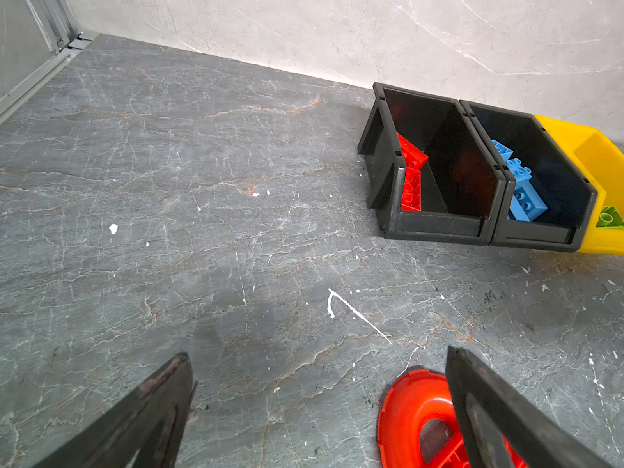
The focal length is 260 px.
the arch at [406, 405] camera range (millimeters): 197
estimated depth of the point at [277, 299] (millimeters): 235
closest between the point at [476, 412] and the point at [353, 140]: point at [476, 412]
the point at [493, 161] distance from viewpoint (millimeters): 267
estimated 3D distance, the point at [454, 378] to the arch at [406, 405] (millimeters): 129
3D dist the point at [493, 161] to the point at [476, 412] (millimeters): 264
